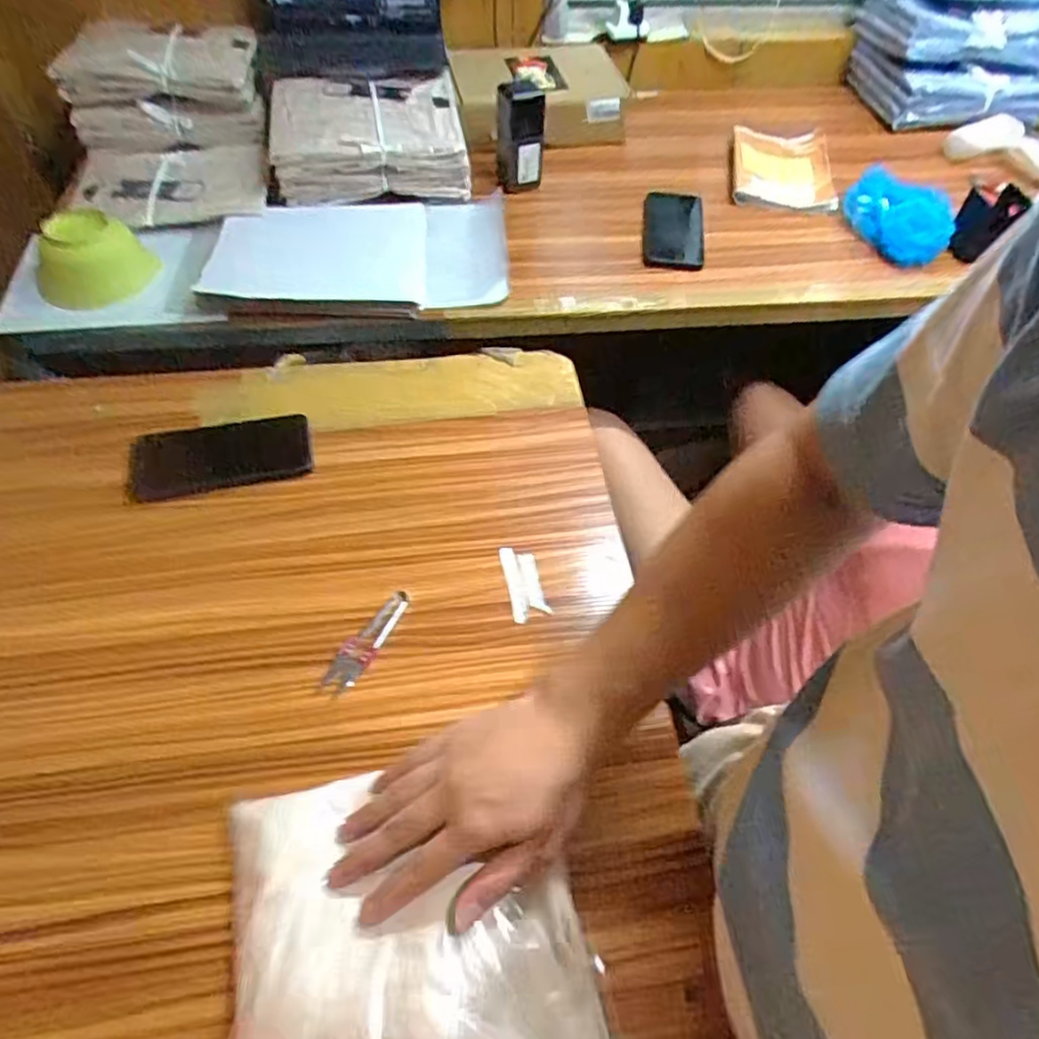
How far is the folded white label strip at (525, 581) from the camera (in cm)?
60.5
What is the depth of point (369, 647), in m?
0.558
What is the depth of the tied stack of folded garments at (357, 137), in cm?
95.3
